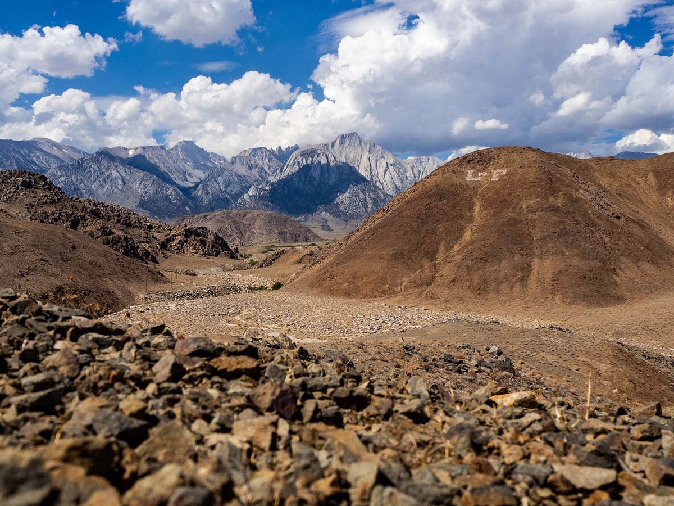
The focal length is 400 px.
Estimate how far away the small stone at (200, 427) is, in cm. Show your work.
Opposite edges: (190, 427), (210, 427)
True span ≈ 27.6 cm
Apparent span = 210 − 190 = 20 px
Distance from the camera = focal length × true span / apparent span = 400 × 27.6 / 20 = 552.0 cm
